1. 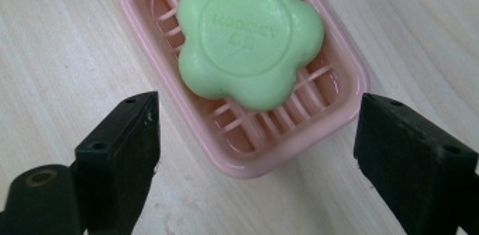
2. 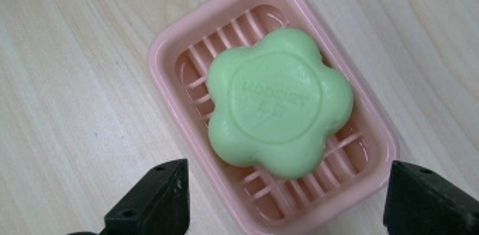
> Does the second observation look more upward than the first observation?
yes
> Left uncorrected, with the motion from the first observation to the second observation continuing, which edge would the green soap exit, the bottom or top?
bottom
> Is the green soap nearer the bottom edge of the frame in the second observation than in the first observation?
yes
